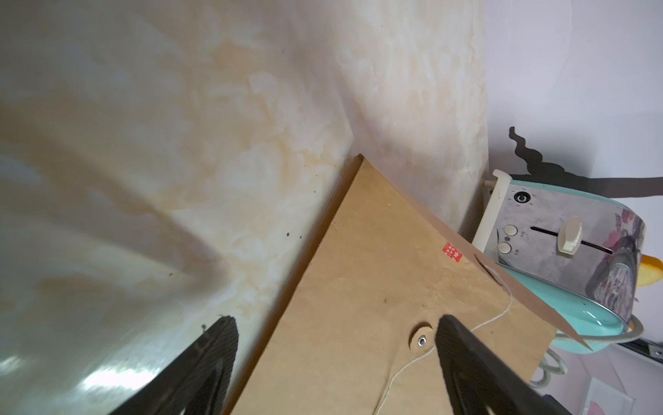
To be level with the round button at 502,247, the gripper must still advance 188 mm.
To bring the tool in line with the round button at 502,247, nudge it right.
